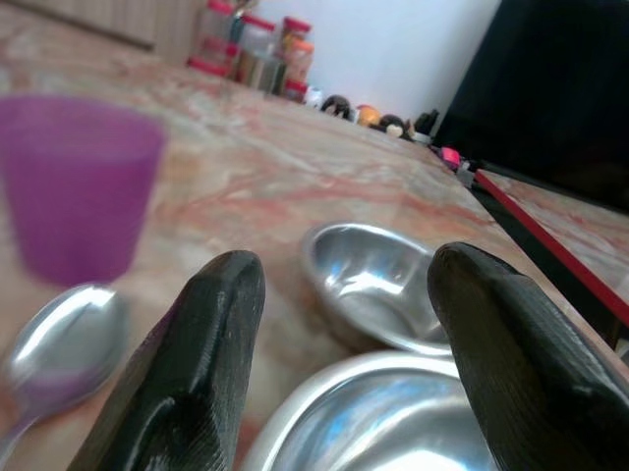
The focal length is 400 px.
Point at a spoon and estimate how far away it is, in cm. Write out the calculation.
Position in the image: (62, 343)
Edges: (20, 334), (77, 402)
Span in the image = √((77 - 20)² + (402 - 334)²) = 89 px
Actual span ≈ 3.5 cm
Distance = focal length × actual span / span in the image = 400 × 3.5 / 89 = 15.7 cm
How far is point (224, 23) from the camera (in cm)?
106.3
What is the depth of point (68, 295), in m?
0.173
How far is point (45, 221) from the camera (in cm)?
17.9
